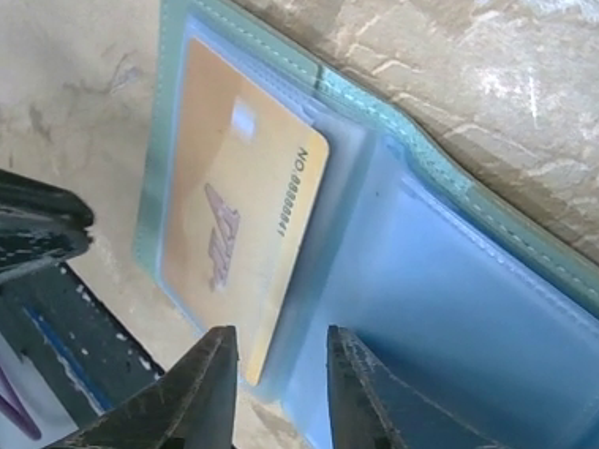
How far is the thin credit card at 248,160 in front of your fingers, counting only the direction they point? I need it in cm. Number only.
4.1

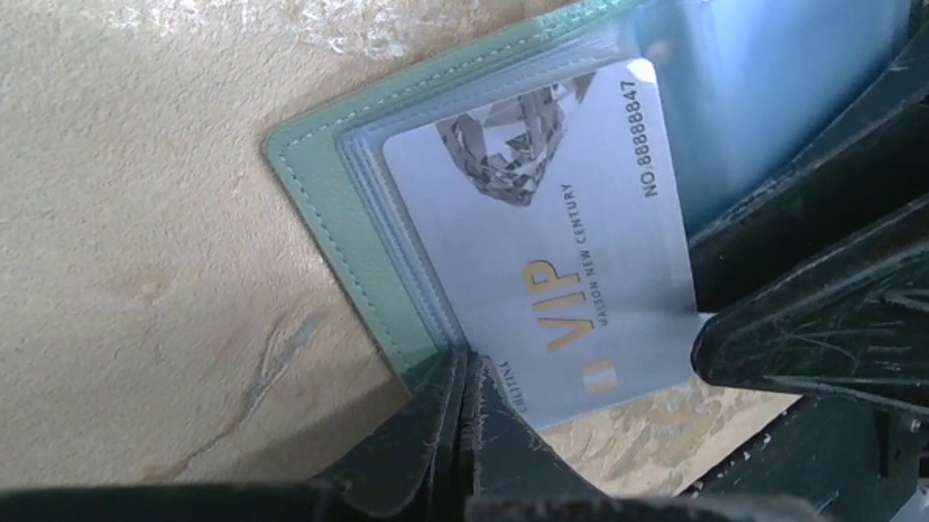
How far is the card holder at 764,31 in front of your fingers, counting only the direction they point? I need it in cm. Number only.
4.4

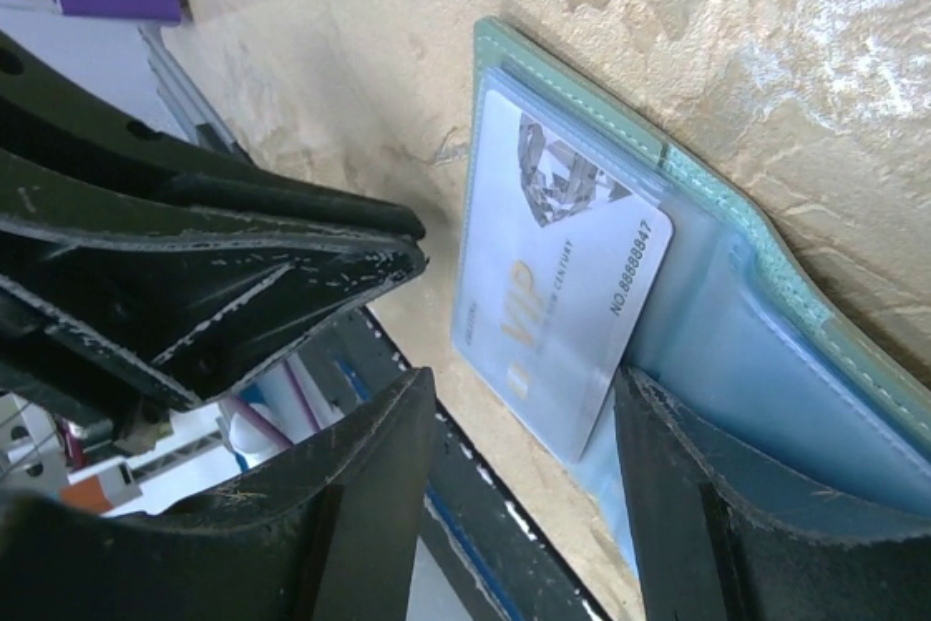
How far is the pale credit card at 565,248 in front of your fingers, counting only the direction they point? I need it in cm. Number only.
1.8

